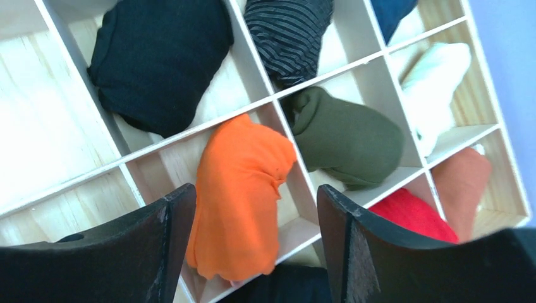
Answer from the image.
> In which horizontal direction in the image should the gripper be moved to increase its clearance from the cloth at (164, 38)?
right
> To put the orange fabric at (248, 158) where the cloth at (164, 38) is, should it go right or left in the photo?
left
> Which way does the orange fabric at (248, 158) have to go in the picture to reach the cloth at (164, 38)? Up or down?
up
